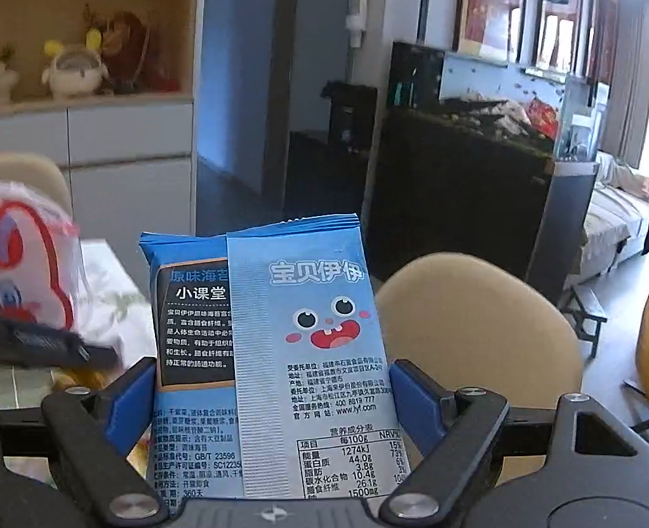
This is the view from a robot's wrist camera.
The z-distance from the camera to the point at (358, 92) is 2.23 m.
The straight-line distance between the point at (350, 69) and the point at (535, 86) is 0.99 m.
From the camera's viewpoint, the closer of the point at (306, 185) and the point at (19, 447) is the point at (19, 447).
In this image, the depth of the point at (350, 69) is roughly 2.36 m.
As far as I can tell, the point at (535, 86) is 1.81 m from the camera.
Seen from the camera, the point at (352, 83) lies at a depth of 2.35 m.
The range from the camera to the point at (416, 235) is 2.26 m.
